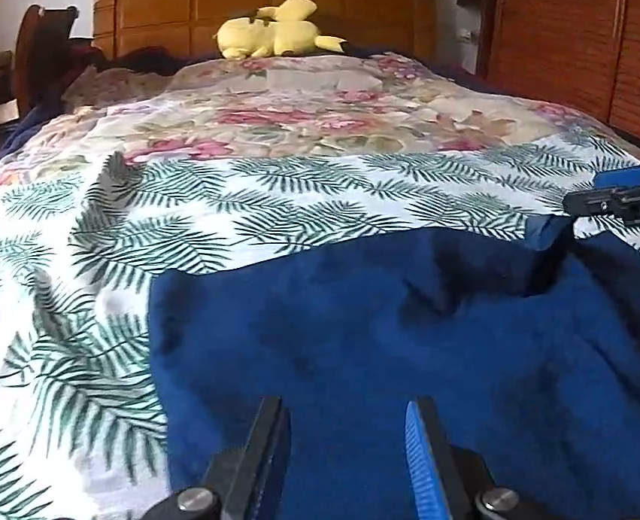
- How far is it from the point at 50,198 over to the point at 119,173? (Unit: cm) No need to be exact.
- 11 cm
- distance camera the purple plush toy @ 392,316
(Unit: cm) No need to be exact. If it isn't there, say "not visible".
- not visible
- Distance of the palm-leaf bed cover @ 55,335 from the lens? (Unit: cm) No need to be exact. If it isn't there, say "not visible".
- 31 cm
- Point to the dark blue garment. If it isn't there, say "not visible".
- 506,350
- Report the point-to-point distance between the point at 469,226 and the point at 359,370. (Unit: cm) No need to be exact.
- 32 cm
